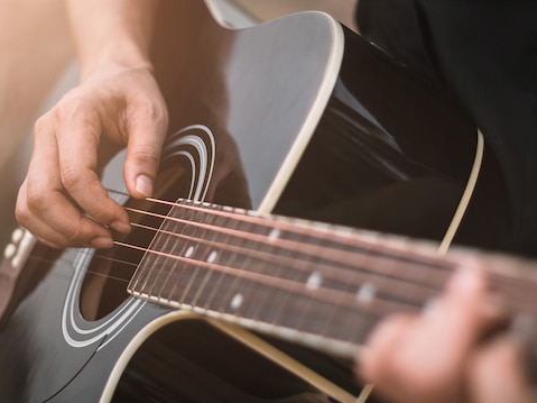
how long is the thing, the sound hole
around 9.8 cm
